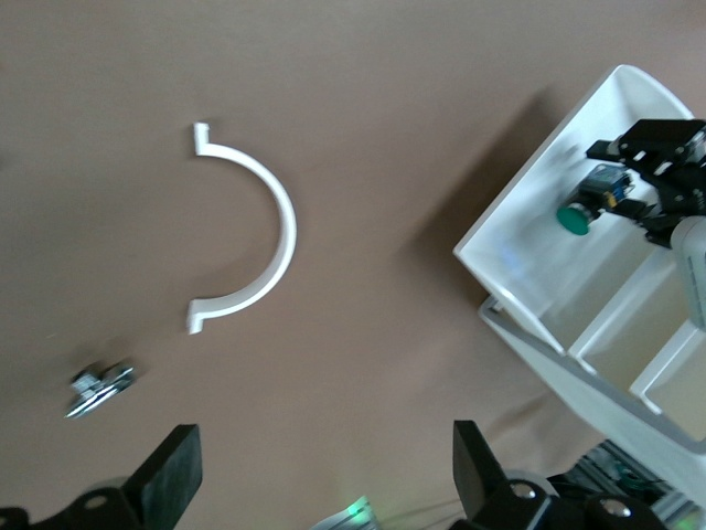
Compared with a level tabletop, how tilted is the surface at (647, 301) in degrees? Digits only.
17

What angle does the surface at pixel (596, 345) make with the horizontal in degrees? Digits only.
18

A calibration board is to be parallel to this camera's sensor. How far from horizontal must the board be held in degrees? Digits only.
31

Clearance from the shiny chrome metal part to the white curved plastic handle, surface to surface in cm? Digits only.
6.4

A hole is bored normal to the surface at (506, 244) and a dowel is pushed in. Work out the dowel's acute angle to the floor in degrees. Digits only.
89

